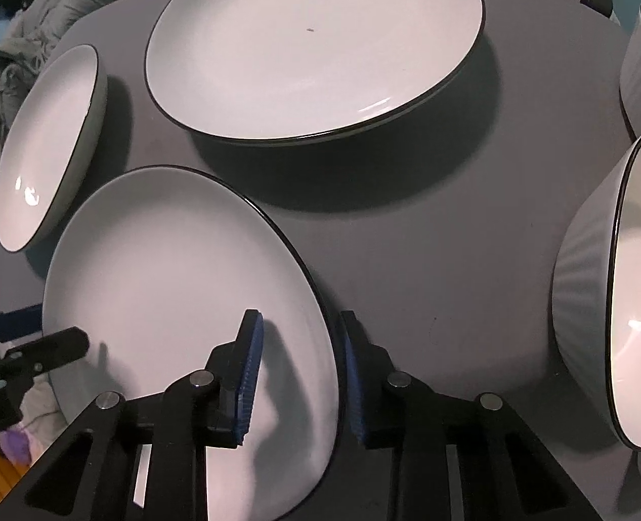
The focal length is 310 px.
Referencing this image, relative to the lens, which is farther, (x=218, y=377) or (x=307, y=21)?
(x=307, y=21)

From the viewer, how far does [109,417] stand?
0.183 ft

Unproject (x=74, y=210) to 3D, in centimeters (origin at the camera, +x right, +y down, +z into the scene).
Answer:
(-18.3, -3.5, 17.6)

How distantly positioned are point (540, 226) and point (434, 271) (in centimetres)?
5.7

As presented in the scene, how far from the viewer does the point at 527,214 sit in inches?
4.66

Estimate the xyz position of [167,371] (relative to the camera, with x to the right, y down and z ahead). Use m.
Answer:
(-0.073, 0.055, 0.130)

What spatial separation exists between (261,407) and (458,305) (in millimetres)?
93

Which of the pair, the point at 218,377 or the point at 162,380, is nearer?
the point at 218,377

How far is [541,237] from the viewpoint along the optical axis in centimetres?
11.6

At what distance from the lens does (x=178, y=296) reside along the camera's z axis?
137 mm

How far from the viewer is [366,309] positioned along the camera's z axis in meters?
0.133

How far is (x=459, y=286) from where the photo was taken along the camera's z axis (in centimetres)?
12.4

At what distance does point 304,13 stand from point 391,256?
134mm

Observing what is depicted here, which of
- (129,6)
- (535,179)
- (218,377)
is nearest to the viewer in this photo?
(218,377)

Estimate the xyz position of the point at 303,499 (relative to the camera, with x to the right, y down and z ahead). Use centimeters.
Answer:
(-0.5, 9.5, 9.7)

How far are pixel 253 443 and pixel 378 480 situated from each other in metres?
0.067

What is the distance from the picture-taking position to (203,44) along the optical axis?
0.132 metres

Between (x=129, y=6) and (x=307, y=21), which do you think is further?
(x=129, y=6)

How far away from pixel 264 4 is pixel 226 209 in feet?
0.408

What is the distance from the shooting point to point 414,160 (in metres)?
0.130

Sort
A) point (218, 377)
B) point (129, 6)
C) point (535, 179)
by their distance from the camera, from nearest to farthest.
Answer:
point (218, 377), point (535, 179), point (129, 6)

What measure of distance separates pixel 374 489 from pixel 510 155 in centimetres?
17.6

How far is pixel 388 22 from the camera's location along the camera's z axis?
11.8cm
